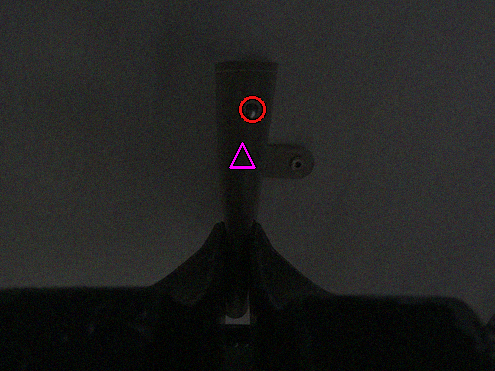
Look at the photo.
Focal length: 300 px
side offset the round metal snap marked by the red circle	0.2 inches to the right
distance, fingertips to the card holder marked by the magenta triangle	1.9 inches
